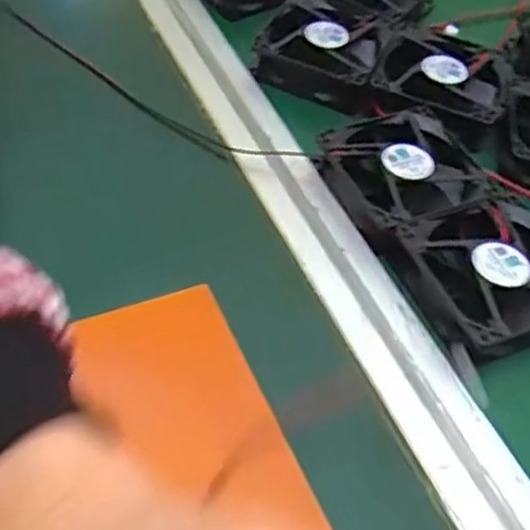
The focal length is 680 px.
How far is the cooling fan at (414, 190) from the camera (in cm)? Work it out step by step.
Edges: (337, 201), (461, 144)
Physical size ~ 8.1 cm
Apparent size = sqrt((461 - 337)**2 + (201 - 144)**2) = 136 px
Depth = focal length * physical size / apparent size = 680 * 8.1 / 136 = 40.5 cm
